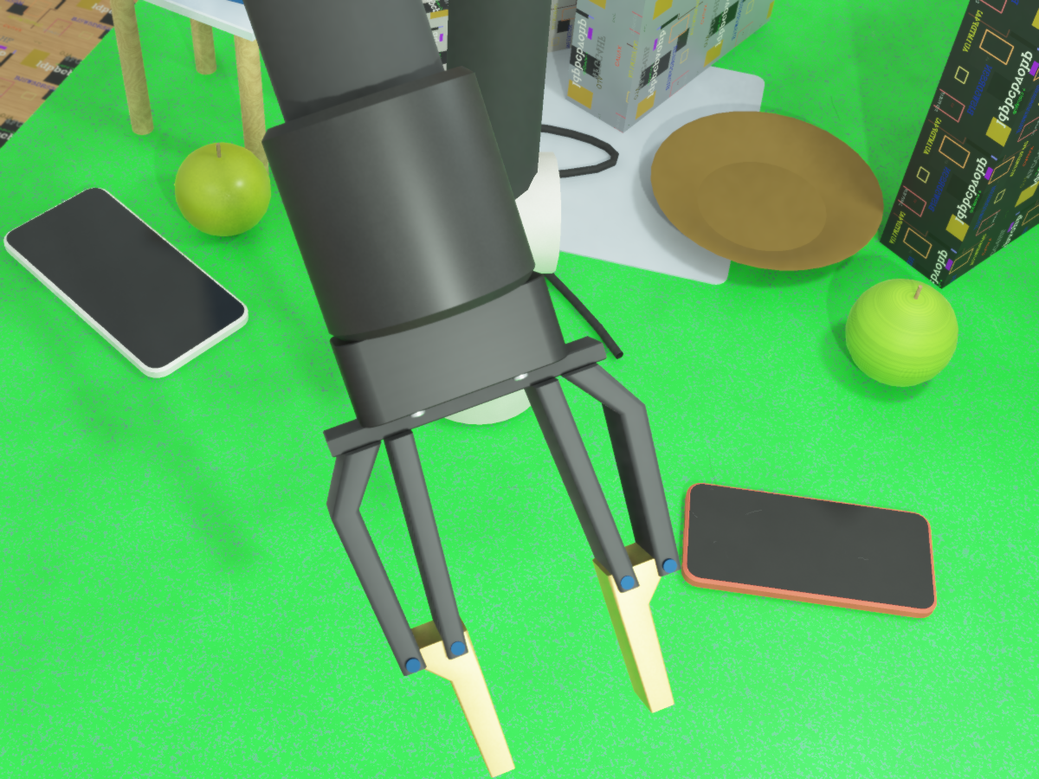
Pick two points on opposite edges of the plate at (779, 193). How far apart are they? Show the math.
Actual span ≈ 16.0 cm
Endpoints: (653, 162), (881, 219)
Span in pixels = √((881 − 653)² + (219 − 162)²) = 235 px
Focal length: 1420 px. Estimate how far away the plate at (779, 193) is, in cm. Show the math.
Distance from the camera = focal length × actual span ÷ span in pixels = 1420 × 16.0 ÷ 235 = 96.7 cm
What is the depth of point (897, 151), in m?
1.04
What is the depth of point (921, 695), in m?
0.76
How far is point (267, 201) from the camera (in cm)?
92.1
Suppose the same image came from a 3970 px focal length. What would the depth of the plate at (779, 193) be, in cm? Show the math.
Distance from the camera = focal length × actual span ÷ span in pixels = 3970 × 16.0 ÷ 235 = 270.3 cm
